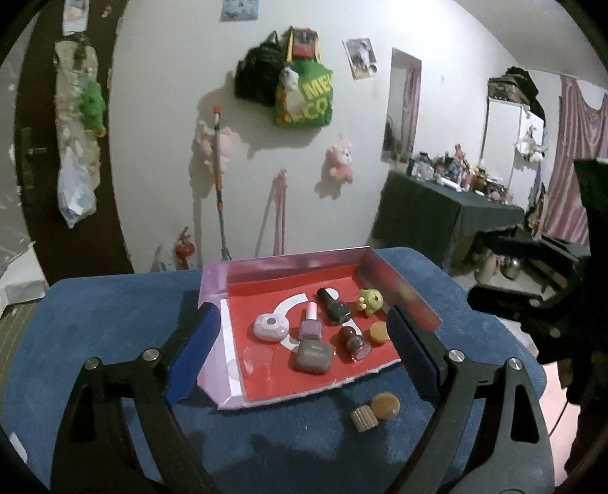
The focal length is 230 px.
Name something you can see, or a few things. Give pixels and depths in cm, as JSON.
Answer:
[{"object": "blue table", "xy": [114, 323], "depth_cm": 28.8}]

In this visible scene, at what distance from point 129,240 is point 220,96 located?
3.469 ft

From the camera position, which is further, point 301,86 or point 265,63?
point 301,86

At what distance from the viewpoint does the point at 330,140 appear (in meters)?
1.345

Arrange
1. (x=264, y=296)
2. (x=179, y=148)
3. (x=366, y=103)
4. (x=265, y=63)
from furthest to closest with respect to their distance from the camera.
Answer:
1. (x=366, y=103)
2. (x=179, y=148)
3. (x=265, y=63)
4. (x=264, y=296)

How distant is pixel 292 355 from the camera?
11.84 inches

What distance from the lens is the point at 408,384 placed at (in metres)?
0.255

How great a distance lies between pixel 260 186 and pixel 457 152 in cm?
171.1

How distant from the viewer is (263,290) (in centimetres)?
40.3

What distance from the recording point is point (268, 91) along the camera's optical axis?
0.985 m

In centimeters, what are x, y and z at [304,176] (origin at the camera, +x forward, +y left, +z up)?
(141.4, -2.0, 40.7)

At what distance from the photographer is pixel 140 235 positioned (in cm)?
124.9

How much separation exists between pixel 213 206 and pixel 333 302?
3.785ft

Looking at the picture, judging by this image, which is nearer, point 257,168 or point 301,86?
point 301,86

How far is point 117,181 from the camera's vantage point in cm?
104.6

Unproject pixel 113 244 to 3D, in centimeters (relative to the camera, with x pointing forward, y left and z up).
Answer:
(106.1, 111.9, -1.3)

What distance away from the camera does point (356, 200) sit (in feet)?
5.280

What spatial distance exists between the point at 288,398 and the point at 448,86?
222.6 centimetres
